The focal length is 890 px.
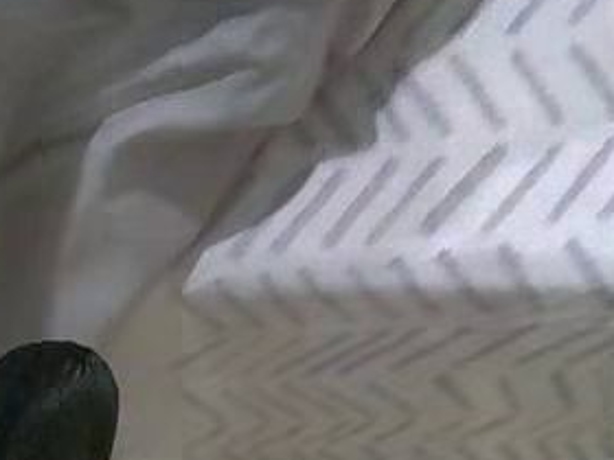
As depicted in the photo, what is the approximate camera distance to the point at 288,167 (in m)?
0.30

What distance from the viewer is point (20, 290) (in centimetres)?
29.4

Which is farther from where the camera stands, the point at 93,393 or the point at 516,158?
the point at 516,158

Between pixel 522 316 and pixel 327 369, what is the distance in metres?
0.08

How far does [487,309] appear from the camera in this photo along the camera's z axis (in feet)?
0.98

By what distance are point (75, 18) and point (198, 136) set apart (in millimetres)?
52

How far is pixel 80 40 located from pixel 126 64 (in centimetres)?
2.1

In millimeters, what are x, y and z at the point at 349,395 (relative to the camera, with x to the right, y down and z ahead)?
(17, 66, 348)

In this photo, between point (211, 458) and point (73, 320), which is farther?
point (211, 458)

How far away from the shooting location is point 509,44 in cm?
30.9

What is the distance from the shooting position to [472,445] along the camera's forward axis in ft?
1.27

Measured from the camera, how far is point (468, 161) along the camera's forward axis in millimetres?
293

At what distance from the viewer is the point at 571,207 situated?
28.8cm

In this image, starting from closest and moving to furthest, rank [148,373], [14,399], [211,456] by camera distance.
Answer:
[14,399] → [148,373] → [211,456]

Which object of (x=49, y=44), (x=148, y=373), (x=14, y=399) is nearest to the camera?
(x=14, y=399)

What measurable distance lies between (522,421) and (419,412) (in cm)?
4.5

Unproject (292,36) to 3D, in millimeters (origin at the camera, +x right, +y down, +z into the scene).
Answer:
(-5, -65, 310)

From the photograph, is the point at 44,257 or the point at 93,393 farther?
the point at 44,257

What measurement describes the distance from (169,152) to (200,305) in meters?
0.05

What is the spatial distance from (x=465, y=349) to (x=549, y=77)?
98 mm

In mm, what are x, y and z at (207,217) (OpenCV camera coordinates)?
(-32, -3, 294)

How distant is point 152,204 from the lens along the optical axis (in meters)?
0.29

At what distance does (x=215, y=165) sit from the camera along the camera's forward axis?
0.30m
